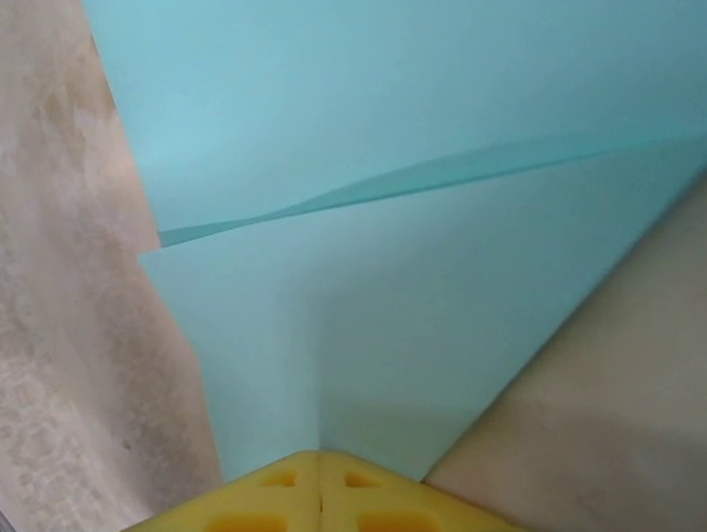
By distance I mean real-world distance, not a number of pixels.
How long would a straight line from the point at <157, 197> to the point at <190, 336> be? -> 1.1 in
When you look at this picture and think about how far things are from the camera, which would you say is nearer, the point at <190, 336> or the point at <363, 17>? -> the point at <363, 17>
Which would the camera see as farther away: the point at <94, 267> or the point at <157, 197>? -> the point at <94, 267>
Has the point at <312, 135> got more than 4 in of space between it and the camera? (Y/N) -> N
